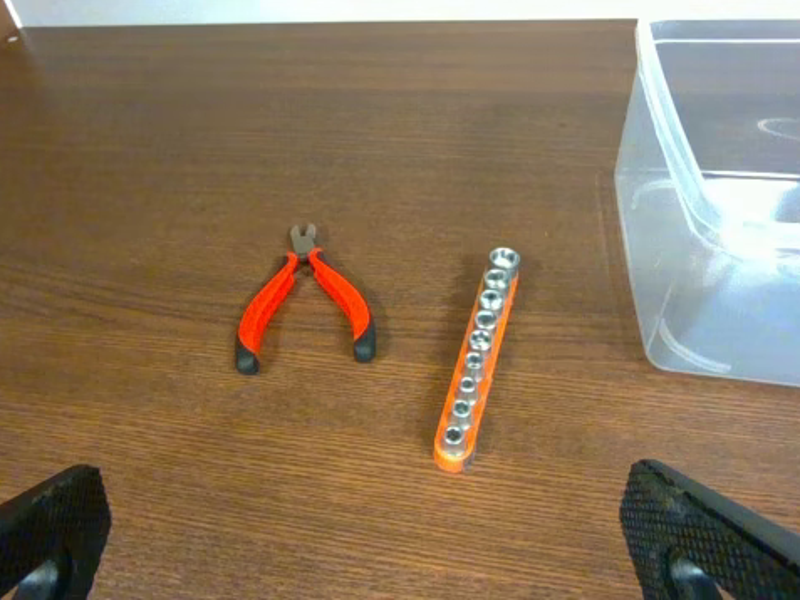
Prompt: Does the extended centerline of the gripper come within 4 cm of the pliers at column 306, row 255?
Response: nope

Prompt: If I wanted my jaws lined up with the orange socket rail at column 485, row 334, how far would I slide sideways?
Response: right: 5.7 cm

Prompt: How far ahead of the fingertips is the orange socket rail at column 485, row 334, measured along the gripper's pointing direction?
Response: 16.0 cm

Prompt: How far forward until the jaws are level with the pliers at column 306, row 255?
Response: 22.9 cm

